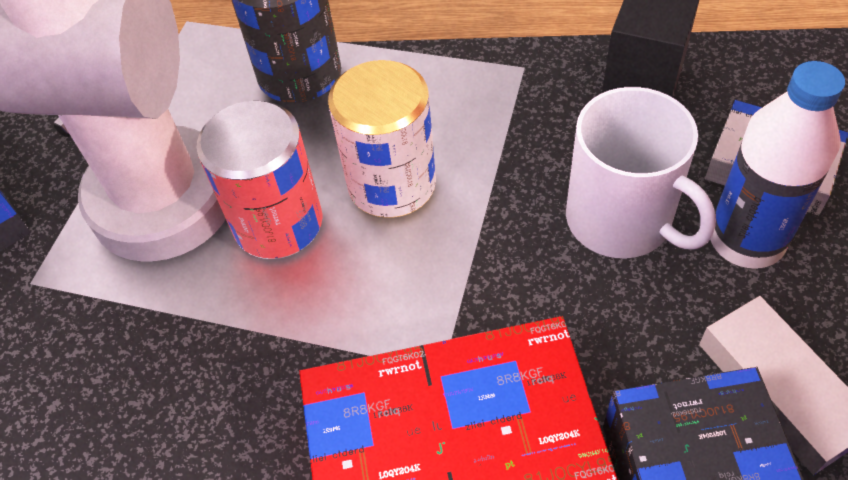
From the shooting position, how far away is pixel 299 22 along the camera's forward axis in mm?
690

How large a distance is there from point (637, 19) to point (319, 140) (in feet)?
0.937

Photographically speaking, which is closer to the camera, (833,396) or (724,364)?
(833,396)

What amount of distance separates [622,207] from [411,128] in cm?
16.1

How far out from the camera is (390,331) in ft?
2.069

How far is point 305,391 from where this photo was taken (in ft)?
1.792

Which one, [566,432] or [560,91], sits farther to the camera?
[560,91]

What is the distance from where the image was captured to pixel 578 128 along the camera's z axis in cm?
59.8

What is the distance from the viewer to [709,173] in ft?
2.241

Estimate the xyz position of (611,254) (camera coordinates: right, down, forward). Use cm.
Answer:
(14.5, 1.1, 65.2)

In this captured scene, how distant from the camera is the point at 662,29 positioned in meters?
0.678

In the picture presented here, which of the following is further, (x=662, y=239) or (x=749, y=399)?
(x=662, y=239)

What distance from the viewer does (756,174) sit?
0.566m

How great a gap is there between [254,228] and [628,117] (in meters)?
0.294

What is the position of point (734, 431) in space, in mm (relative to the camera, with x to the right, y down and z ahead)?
(187, 115, 509)

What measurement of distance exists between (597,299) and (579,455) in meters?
0.155

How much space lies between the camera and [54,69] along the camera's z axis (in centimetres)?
52.7

